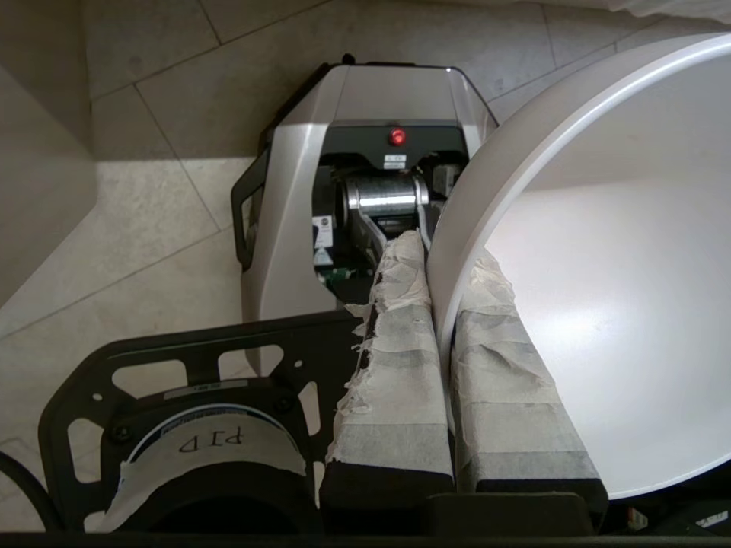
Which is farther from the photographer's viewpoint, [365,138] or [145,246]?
[145,246]

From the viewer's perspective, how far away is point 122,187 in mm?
1027

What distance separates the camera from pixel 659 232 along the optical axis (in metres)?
0.13

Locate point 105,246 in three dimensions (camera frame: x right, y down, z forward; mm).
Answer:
(-541, -57, 1050)

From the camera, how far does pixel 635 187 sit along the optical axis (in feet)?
0.41

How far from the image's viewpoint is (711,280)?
0.13 meters

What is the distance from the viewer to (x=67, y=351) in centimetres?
108.4

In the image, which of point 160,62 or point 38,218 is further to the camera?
point 160,62

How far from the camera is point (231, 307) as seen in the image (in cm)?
115.9

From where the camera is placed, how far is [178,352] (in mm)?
295

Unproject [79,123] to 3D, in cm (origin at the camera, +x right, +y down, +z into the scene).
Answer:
(-48.5, -25.5, 86.0)

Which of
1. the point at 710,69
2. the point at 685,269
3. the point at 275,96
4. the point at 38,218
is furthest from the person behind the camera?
the point at 275,96

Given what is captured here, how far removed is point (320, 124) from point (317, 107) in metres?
0.03

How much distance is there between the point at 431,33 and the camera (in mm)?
1092

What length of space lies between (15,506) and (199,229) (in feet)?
2.52

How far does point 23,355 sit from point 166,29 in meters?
0.73

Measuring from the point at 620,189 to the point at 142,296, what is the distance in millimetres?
1117

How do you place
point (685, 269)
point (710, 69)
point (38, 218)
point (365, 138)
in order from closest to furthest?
point (710, 69)
point (685, 269)
point (38, 218)
point (365, 138)

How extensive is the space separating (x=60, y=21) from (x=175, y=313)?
1.943 feet

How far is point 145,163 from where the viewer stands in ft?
3.36

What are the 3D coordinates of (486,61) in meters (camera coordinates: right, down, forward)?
(0.286, -0.501, 1.146)

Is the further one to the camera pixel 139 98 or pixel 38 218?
pixel 139 98

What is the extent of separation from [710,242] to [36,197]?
75.4 centimetres
